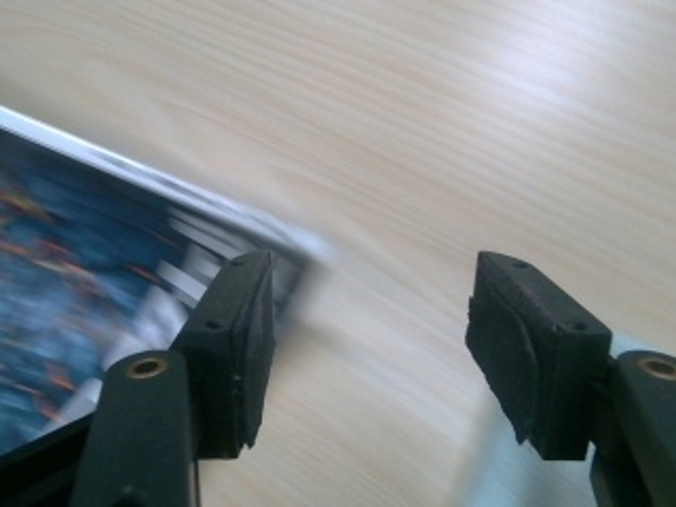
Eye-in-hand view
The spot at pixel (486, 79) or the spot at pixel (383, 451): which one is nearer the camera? The spot at pixel (383, 451).
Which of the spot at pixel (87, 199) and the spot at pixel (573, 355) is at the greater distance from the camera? The spot at pixel (87, 199).
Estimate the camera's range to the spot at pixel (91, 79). 285 millimeters.
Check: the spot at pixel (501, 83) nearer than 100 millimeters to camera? No.
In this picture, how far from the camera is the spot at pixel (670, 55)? 270 millimeters.
